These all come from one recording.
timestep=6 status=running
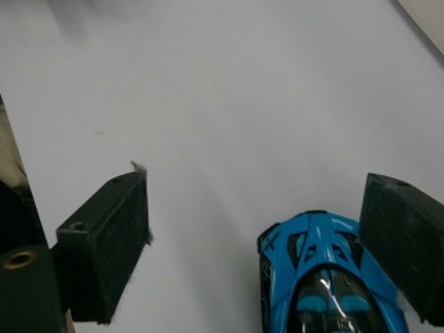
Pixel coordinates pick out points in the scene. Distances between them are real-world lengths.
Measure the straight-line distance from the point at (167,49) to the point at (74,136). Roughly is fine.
~104 millimeters.
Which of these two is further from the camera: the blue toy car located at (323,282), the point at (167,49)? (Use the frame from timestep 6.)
The point at (167,49).
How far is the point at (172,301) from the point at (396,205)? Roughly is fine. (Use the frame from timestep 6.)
~133 millimeters.
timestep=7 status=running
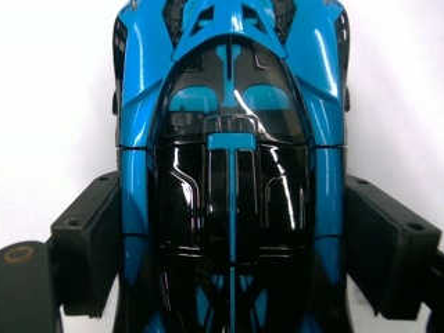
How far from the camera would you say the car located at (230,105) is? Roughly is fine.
~80 millimeters.
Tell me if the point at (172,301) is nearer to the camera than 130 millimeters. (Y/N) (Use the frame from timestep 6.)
N.
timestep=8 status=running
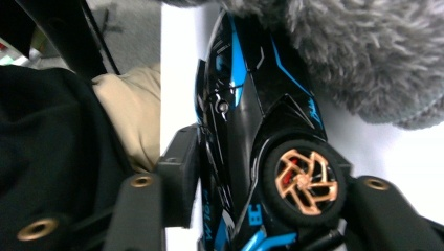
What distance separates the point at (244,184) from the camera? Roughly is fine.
~74 millimeters.
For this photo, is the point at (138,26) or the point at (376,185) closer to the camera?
The point at (376,185).
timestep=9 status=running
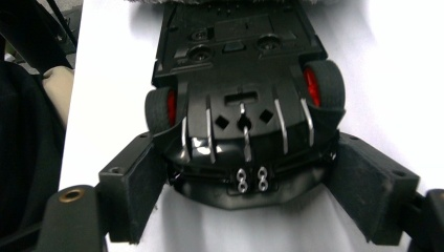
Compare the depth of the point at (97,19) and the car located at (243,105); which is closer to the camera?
The car located at (243,105).
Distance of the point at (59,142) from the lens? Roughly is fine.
~219 millimeters.
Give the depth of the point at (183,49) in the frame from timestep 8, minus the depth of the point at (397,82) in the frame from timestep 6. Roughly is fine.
-54 millimeters.
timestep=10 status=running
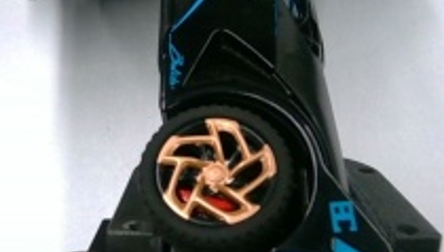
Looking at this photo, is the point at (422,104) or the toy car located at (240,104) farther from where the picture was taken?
The point at (422,104).
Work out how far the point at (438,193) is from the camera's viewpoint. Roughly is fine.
~132 millimeters.
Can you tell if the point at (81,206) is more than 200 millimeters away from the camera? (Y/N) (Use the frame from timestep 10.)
N.
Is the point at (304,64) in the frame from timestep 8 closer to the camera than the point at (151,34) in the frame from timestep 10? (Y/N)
Y.
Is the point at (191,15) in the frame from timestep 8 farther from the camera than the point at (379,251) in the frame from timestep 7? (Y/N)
Y.
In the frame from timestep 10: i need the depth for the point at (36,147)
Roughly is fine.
~140 millimeters.
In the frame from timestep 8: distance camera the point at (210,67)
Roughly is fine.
~92 millimeters.
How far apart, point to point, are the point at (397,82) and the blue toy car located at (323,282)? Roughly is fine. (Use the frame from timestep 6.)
~161 millimeters.
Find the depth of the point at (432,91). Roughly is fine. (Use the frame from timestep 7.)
~125 millimeters.
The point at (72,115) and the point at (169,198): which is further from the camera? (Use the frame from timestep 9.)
The point at (72,115).
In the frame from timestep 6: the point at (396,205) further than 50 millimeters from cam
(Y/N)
Y.
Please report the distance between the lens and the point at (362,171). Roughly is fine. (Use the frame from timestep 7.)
~123 millimeters.
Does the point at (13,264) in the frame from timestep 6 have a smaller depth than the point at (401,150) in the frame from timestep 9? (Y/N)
Y.
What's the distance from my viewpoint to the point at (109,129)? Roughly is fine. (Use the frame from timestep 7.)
~117 millimeters.
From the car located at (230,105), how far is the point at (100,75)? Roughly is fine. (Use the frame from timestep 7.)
~66 millimeters.
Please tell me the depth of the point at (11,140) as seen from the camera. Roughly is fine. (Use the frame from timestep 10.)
~142 millimeters.
